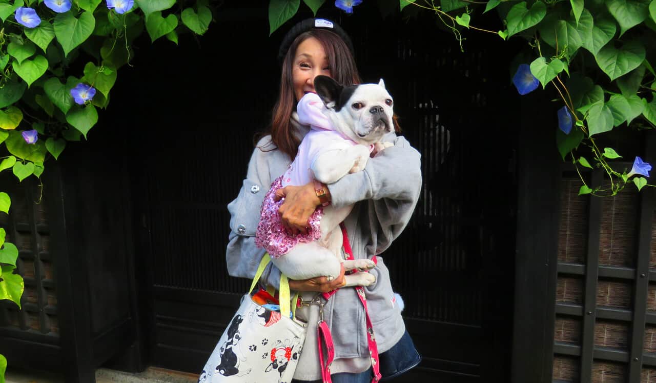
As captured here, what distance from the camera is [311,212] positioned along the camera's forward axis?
132 centimetres

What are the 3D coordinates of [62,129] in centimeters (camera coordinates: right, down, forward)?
(-129, -30, 230)

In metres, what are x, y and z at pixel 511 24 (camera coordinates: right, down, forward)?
(0.61, -0.55, 1.56)

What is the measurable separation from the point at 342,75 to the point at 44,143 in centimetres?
161

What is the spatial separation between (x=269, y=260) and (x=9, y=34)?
151 cm

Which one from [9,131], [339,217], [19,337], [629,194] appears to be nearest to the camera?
[339,217]

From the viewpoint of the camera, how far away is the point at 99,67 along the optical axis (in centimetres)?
209

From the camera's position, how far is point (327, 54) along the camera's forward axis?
1550mm

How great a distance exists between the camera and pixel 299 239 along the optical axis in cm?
135

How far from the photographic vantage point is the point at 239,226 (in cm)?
155

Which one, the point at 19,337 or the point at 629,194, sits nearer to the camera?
the point at 629,194

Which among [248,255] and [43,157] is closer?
[248,255]

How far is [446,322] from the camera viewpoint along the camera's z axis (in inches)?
96.2

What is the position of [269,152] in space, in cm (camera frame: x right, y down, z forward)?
(-20, -13, 161)

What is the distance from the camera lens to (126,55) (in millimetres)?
2170

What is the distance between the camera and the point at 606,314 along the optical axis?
183cm

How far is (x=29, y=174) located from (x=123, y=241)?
75cm

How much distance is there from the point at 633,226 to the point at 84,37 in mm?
2244

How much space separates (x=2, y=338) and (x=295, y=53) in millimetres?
2483

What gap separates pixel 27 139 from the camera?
218 centimetres

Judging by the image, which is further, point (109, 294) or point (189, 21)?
point (109, 294)

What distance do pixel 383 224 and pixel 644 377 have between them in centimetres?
126

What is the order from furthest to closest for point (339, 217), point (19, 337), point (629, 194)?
point (19, 337)
point (629, 194)
point (339, 217)
